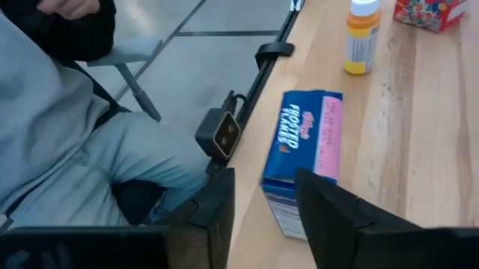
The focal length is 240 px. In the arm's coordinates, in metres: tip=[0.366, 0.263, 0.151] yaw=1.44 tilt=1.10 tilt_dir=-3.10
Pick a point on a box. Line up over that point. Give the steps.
Box: at (304, 161)
Spot straight below the gripper: (304, 258)
Gap right in the image ≈ 0.019 m
Gap up in the image ≈ 0.017 m
Image right, in the arm's axes = (cos(yaw), sin(yaw)) = (cos(1.44), sin(1.44)) = (0.130, 0.991)
Image up, in the arm's axes = (-sin(yaw), cos(yaw)) = (-0.991, 0.130)
Move = gap right × image right + gap up × image up = 0.019 × (0.130, 0.991) + 0.017 × (-0.991, 0.130) = (-0.014, 0.021) m
New position = tip + move = (0.366, 0.263) + (-0.014, 0.021) = (0.352, 0.284) m
Length of the move = √((-0.014)² + 0.021²) = 0.025 m
Lined up before the move (within 0.02 m)? 0.025 ≥ 0.02, so no
